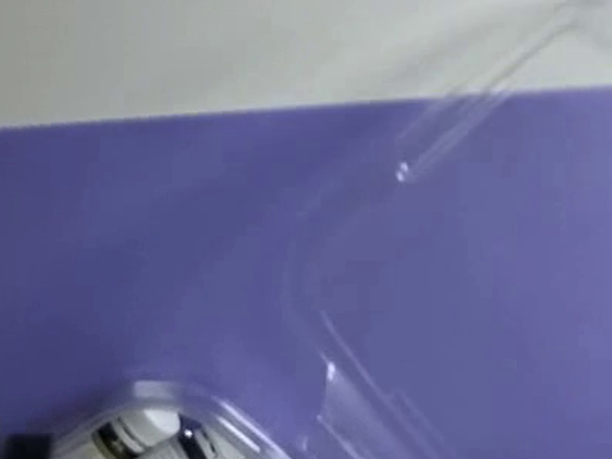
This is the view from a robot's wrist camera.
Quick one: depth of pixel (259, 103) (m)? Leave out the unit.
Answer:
0.351
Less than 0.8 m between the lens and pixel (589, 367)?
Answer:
Yes.
